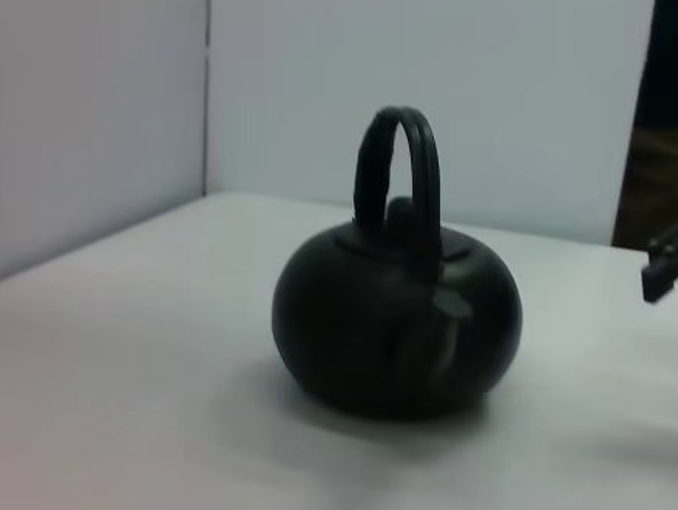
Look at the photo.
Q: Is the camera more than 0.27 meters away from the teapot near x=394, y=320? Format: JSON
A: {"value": true}
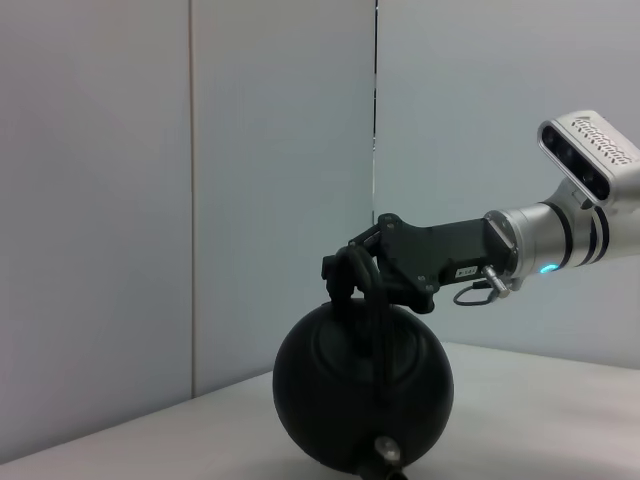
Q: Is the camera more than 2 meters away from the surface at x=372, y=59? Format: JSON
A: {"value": false}
